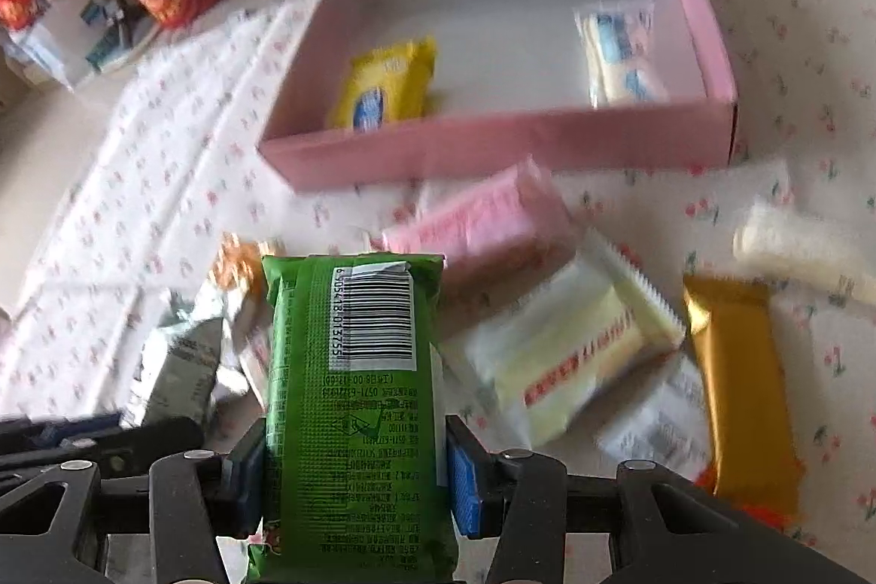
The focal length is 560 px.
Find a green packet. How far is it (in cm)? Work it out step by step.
Location: (354, 385)
Edge pixels: (266, 419), (444, 419)
Size in pixels = 444 − 266 = 178 px
Physical size ≈ 3.8 cm
Distance = focal length × physical size ÷ size in pixels = 560 × 3.8 ÷ 178 = 12.0 cm
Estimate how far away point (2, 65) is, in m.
1.883
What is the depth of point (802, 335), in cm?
17.7
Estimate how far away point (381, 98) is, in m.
0.312
